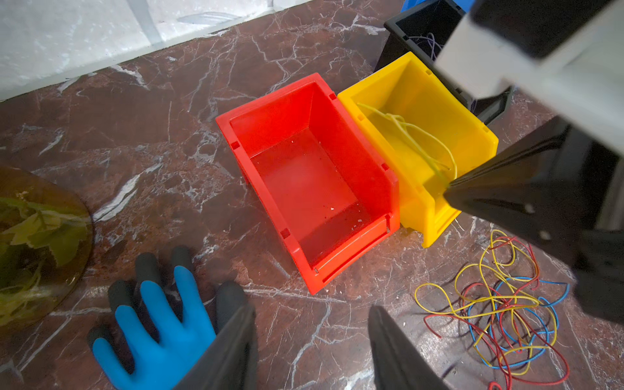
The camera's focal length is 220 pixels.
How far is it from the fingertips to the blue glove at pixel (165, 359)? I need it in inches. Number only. 7.0
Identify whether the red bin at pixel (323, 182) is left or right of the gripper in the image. right
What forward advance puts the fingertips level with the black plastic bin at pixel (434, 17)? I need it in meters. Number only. 0.341
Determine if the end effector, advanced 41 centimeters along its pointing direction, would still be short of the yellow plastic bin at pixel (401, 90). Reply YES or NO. NO
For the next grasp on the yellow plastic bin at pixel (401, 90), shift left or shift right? right
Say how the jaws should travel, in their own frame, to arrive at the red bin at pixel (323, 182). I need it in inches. right by 0.7, down by 1.1, forward by 7.7
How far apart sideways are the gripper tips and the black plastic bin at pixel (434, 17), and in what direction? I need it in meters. right by 0.185
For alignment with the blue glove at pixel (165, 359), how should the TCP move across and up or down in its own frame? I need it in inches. left by 5.0, down by 4.6
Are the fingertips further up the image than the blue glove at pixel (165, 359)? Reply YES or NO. YES
